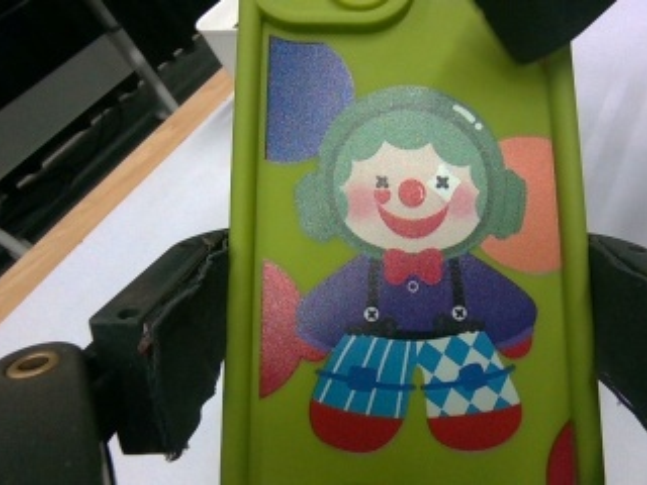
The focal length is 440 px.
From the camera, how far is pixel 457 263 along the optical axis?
0.076 m

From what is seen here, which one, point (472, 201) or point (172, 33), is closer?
point (472, 201)

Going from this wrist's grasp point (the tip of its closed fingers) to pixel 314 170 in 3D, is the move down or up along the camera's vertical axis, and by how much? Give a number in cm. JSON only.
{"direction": "up", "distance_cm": 2.0}

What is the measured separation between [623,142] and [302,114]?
0.871 ft

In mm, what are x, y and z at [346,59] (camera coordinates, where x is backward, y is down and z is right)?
(-84, -35, 5)

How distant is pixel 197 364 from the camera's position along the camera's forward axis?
0.072 meters

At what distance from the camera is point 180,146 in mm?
438

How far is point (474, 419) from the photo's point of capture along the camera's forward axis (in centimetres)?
7.3

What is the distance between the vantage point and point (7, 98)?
1.461 meters

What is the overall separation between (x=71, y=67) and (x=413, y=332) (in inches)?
69.18

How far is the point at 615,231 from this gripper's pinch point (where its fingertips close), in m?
0.181

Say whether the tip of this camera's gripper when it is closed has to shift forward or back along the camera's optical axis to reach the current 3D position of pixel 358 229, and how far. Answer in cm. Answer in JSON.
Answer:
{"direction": "back", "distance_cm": 3.2}

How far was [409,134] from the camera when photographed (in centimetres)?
8.0

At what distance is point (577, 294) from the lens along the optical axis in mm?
73

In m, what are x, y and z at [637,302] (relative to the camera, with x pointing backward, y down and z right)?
(-0.065, 0.009, 0.050)

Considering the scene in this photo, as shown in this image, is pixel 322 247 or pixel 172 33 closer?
pixel 322 247

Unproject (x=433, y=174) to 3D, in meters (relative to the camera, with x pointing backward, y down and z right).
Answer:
(-0.079, -0.012, 0.020)

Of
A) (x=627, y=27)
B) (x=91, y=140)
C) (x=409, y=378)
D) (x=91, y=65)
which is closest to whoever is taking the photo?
(x=409, y=378)

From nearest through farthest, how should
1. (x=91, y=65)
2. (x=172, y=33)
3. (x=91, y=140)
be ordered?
1. (x=91, y=65)
2. (x=91, y=140)
3. (x=172, y=33)

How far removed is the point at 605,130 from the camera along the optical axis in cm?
27.0

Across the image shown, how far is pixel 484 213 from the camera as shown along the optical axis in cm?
7.7

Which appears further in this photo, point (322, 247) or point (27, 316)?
point (27, 316)

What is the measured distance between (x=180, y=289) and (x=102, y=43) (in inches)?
70.35

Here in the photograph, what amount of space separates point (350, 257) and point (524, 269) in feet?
0.102

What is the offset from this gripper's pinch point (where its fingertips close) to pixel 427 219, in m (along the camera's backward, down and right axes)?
(0.033, -0.011, -0.002)

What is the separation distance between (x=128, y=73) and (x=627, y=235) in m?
1.793

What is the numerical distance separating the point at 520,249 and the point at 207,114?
46.2 cm
